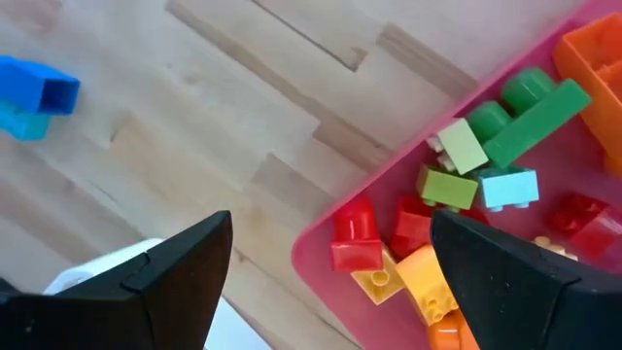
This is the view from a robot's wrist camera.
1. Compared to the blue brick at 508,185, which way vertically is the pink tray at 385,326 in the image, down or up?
Down.
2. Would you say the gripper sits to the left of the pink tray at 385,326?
Yes.
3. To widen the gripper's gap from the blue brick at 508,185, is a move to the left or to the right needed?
Left.
